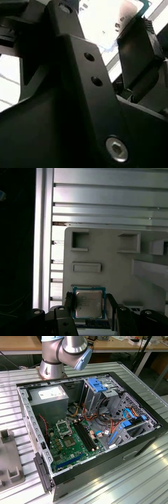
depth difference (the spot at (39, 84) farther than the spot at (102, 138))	1.2 inches.
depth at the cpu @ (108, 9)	5.8 inches.
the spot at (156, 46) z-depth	5.5 inches.
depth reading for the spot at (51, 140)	2.8 inches.
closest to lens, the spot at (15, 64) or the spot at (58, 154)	The spot at (58, 154).
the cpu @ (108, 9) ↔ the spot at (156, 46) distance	1.2 inches.
